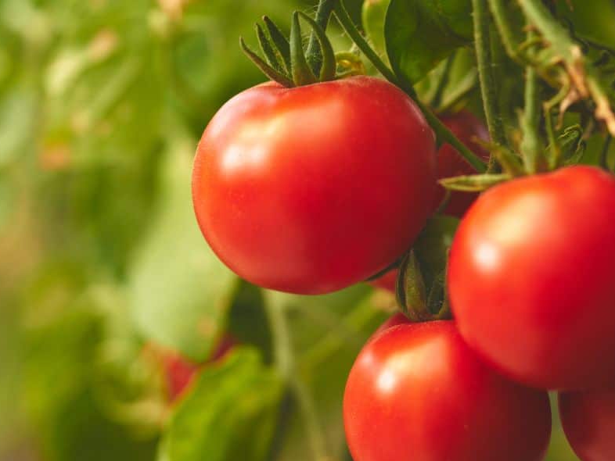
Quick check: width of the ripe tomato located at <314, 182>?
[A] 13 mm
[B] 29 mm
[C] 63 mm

[C]

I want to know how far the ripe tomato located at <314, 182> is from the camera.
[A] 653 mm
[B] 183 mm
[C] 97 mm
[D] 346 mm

[D]

